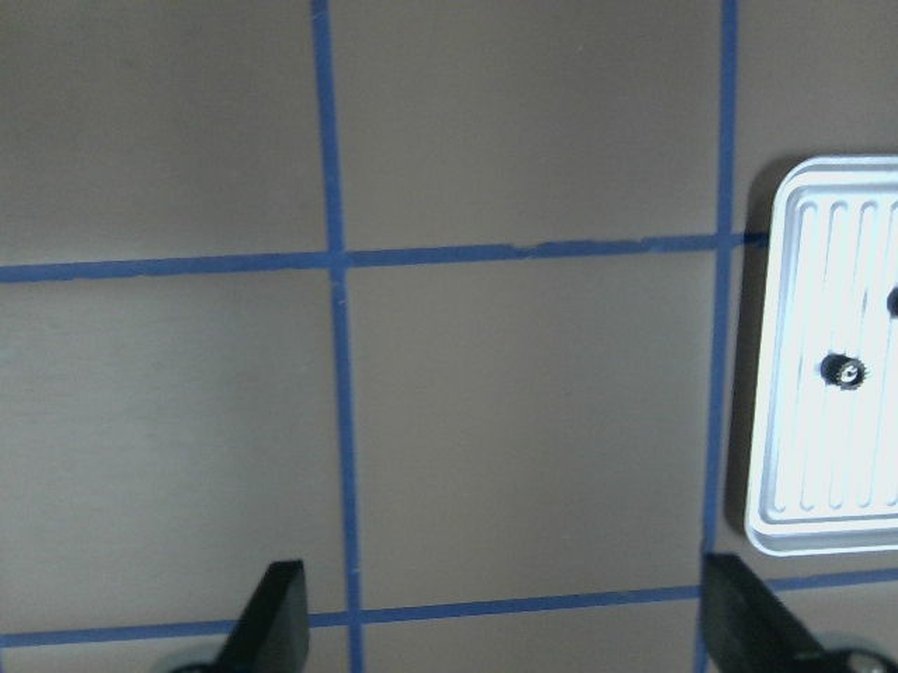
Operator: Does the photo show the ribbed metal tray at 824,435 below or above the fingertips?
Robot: Above
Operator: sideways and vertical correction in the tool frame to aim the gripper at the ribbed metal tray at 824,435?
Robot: Right 9.3 inches / down 1.5 inches
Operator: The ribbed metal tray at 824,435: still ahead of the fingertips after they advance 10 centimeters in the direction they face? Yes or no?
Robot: Yes
